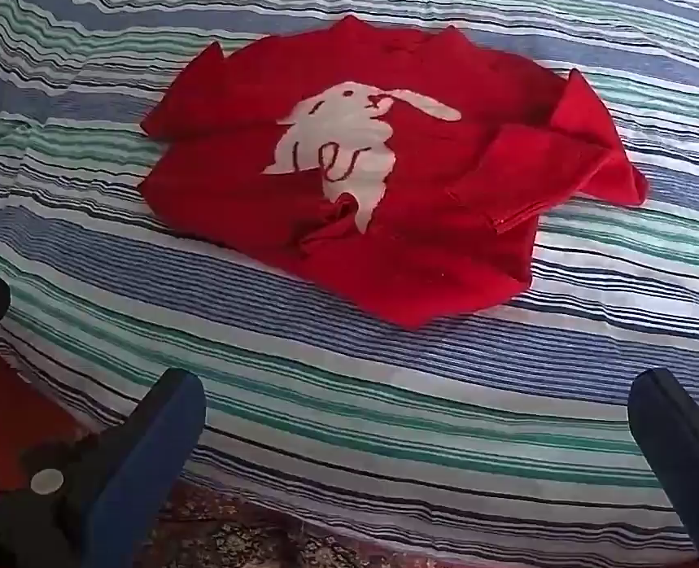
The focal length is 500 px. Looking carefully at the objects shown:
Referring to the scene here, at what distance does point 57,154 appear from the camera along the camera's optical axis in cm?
49.0

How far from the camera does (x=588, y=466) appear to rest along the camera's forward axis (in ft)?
0.82

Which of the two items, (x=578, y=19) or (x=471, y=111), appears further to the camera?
(x=578, y=19)

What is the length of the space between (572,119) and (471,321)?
205 millimetres

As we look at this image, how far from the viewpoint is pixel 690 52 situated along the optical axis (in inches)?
18.88

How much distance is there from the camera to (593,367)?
296 millimetres

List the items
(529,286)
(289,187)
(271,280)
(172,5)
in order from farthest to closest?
(172,5) → (289,187) → (271,280) → (529,286)

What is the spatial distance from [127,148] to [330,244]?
0.905 ft

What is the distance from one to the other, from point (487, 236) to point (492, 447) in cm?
16.3

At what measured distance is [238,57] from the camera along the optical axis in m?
0.54

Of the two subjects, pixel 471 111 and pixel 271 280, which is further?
pixel 471 111

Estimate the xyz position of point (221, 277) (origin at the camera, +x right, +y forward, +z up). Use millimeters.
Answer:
(-96, 370, 4)

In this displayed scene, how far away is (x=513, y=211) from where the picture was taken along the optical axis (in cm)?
36.6

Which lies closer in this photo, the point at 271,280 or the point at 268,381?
the point at 268,381

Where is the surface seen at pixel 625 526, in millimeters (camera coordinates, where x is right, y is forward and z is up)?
(152, 233, -146)

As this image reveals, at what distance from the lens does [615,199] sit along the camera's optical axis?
0.36 metres

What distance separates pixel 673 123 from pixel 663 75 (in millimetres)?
90

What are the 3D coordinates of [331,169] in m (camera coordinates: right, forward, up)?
(-0.016, 0.422, 0.097)

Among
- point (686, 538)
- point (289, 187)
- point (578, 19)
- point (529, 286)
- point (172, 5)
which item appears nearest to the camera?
point (686, 538)

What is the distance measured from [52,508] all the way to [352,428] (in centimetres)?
22.8

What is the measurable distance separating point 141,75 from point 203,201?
27.7cm

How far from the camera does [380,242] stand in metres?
0.37

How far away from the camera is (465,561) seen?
27.6 centimetres
